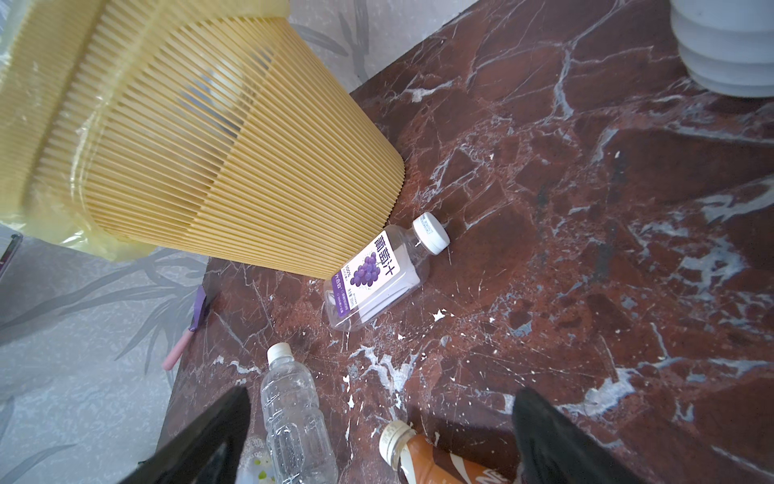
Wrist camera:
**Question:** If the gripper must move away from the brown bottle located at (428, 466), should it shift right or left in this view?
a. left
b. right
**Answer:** a

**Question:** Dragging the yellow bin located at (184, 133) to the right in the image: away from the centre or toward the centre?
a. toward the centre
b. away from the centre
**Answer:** a

